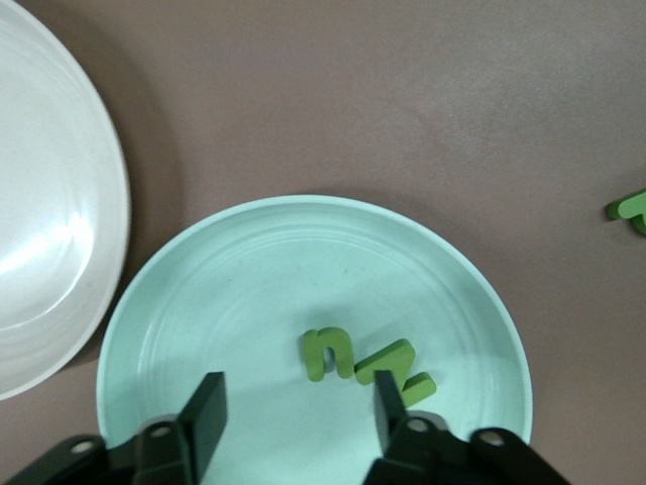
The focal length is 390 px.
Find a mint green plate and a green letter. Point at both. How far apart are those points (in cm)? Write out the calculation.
Mint green plate: at (270, 270), depth ≈ 19.2 cm
Green letter: at (335, 338), depth ≈ 18.8 cm
Difference across the image ≈ 4.6 cm
Depth difference = 19.2 - 18.8 = 0.4 cm
Total distance = sqrt(difference across the image^2 + depth difference^2) = sqrt(4.6^2 + 0.4^2) = 4.6 cm
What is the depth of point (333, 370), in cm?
19.8
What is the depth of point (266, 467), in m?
0.206
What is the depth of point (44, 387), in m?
0.216
